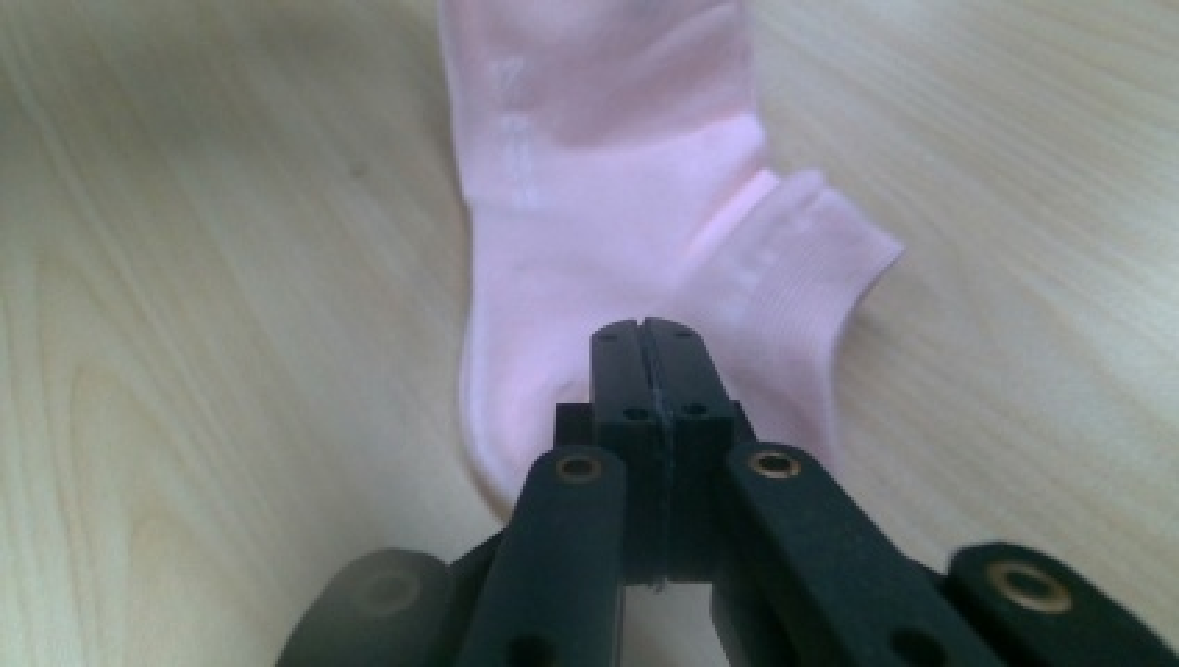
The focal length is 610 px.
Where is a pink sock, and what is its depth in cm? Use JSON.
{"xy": [615, 176], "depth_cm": 16.3}
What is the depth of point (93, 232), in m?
0.162
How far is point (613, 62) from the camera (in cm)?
16.4
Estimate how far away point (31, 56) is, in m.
0.202
